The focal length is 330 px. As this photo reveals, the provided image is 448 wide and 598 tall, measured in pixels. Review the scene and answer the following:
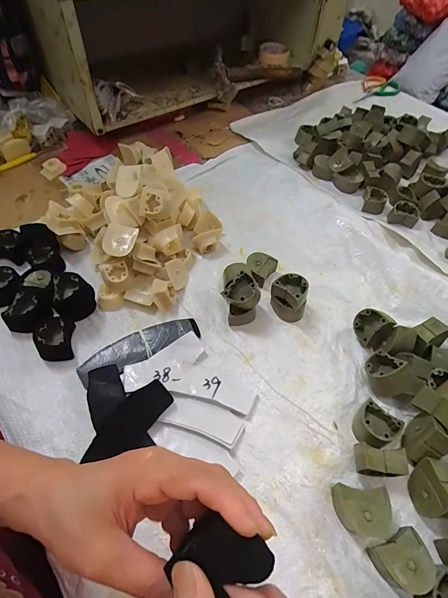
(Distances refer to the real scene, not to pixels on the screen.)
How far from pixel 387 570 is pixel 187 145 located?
2.495 ft

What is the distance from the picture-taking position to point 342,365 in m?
0.436

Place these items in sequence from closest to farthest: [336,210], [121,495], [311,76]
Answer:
[121,495] < [336,210] < [311,76]

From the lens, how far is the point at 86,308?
0.452m

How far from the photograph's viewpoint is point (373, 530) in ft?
1.002

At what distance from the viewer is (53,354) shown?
1.345 ft

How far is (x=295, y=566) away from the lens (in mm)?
310

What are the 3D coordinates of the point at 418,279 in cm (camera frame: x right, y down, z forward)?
(29.2, -3.0, 49.8)

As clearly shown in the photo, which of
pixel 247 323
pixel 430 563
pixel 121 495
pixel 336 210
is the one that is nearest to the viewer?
pixel 121 495

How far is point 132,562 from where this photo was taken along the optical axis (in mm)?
188

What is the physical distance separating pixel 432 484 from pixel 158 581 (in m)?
0.282

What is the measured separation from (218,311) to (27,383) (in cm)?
25.4

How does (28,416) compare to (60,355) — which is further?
(60,355)

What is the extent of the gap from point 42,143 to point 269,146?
47.4 centimetres

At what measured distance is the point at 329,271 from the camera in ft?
1.748

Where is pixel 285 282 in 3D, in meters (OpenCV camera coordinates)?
(0.087, -0.023, 0.469)

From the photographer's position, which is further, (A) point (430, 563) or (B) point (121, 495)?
(A) point (430, 563)

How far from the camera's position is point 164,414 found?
369 mm

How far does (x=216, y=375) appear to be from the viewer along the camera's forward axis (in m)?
0.410

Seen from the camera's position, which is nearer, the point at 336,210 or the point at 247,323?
the point at 247,323

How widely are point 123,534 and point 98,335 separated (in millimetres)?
288

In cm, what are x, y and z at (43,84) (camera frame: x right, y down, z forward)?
(-38.0, -45.2, 69.8)

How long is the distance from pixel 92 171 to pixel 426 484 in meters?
0.708
